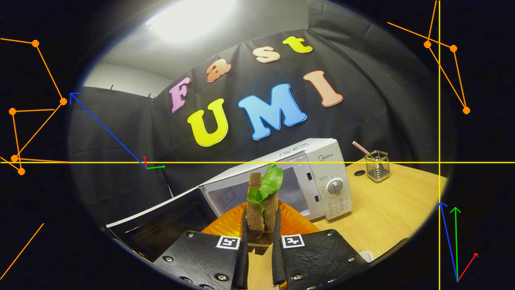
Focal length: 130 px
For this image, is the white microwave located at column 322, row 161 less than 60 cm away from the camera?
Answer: yes
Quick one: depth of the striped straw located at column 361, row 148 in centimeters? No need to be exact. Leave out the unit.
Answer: 40
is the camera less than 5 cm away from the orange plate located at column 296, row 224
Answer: no
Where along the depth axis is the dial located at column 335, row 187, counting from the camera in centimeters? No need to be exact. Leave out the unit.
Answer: 25
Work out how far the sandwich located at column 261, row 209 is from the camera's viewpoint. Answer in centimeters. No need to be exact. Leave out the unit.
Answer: 11
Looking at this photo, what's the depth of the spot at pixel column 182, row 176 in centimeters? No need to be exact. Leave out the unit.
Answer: 86
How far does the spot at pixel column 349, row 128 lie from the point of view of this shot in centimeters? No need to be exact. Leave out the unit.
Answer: 61
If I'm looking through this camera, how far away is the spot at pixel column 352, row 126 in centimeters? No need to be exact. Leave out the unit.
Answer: 61
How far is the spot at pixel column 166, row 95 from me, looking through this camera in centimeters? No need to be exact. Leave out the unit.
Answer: 89
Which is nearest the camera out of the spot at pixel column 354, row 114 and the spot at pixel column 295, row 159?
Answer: spot at pixel column 295, row 159
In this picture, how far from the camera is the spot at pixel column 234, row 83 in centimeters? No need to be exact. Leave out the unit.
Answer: 76
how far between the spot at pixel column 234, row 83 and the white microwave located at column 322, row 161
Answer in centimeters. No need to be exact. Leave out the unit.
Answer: 79
